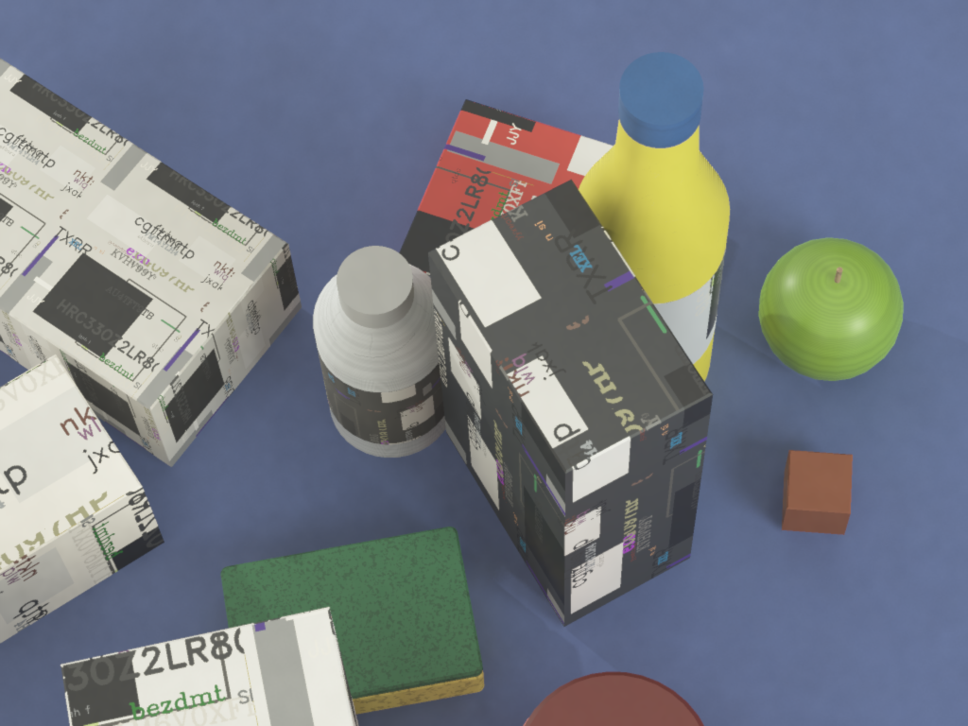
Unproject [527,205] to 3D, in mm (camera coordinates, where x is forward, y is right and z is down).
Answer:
(965, 16, -59)

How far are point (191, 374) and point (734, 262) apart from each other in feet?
0.82

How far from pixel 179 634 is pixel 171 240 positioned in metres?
0.17

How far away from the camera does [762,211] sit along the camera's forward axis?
1.16 meters

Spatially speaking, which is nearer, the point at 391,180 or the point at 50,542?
the point at 50,542

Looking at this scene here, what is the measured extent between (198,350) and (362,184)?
14.2cm

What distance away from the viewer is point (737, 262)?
45.21 inches

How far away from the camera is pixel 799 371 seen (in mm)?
1100

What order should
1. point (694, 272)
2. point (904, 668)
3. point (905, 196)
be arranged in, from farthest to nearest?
point (905, 196) → point (904, 668) → point (694, 272)

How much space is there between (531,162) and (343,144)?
9.4cm

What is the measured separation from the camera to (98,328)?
1072 mm

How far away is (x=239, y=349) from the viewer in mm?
1106

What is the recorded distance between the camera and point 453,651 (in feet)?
3.44

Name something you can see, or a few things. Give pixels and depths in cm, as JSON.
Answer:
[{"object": "cube", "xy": [817, 492], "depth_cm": 107.5}, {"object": "bottle", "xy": [380, 354], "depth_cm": 103.2}]

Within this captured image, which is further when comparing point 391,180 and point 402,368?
point 391,180

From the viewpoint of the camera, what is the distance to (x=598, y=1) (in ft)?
3.95

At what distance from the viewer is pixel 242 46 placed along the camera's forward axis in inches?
47.25

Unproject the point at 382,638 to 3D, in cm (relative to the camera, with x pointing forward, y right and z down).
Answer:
(105.1, -4.1, 11.2)
